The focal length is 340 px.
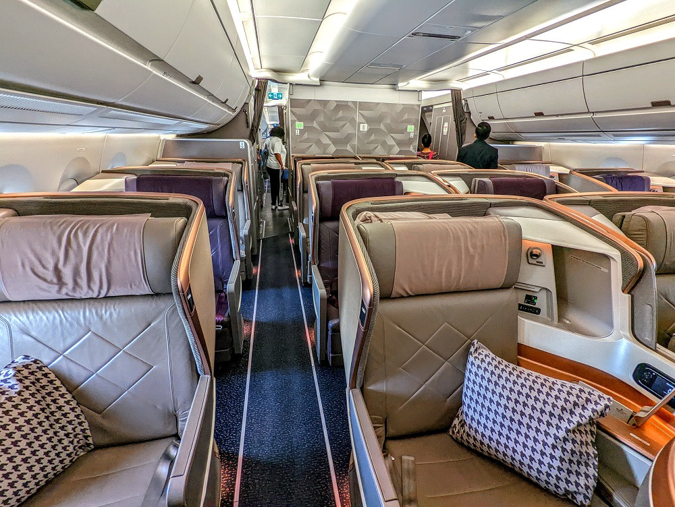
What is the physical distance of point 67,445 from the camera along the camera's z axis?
1.28 metres

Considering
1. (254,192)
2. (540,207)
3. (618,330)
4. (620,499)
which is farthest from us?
(254,192)

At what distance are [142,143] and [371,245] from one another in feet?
17.8

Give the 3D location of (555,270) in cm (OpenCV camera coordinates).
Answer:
(110, 9, 170)

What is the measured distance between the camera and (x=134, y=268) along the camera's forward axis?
1.32 metres

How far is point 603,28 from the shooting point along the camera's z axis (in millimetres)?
3713

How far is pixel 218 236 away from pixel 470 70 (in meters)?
5.94

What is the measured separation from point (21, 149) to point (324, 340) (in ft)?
9.26

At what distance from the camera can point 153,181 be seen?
2791 millimetres

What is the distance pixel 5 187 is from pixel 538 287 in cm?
371

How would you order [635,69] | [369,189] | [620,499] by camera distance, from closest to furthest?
[620,499]
[369,189]
[635,69]

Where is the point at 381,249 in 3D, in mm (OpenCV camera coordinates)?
(180, -18, 1373)

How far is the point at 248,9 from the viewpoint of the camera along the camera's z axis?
3689 millimetres

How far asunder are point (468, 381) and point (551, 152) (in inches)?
301

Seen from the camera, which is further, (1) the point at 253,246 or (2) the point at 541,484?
(1) the point at 253,246

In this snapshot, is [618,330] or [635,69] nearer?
[618,330]

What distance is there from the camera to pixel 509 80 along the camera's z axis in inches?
223

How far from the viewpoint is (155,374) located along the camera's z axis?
4.63ft

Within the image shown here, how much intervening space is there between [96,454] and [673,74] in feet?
17.4

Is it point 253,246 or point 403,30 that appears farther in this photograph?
point 253,246

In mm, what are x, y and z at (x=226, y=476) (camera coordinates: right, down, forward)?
(-587, 1179, 1785)

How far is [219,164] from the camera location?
4781 millimetres

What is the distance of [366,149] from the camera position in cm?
911
